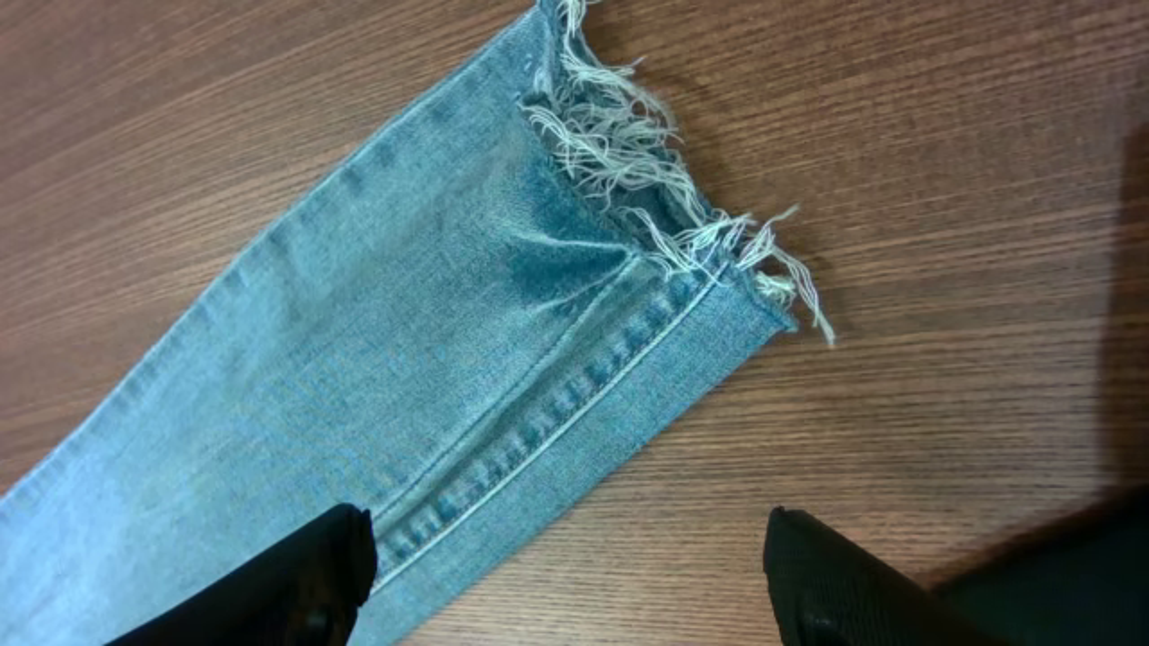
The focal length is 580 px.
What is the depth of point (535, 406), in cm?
19.4
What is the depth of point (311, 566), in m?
0.075
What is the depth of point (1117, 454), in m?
0.142
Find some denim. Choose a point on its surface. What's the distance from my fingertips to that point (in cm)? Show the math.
Where the fingertips would meet: pixel (567, 534), depth ≈ 9.5 cm
Denim: pixel (489, 307), depth ≈ 19.7 cm
Forward = object depth − fingertip depth = 19.7 − 9.5 = 10.2 cm
Right of the fingertips ≈ -2.7 cm
Down from the fingertips ≈ -3.9 cm
Total distance = √(forward² + right² + down²) = √(10.2² + (-2.7)² + (-3.9)²) = 11.2 cm
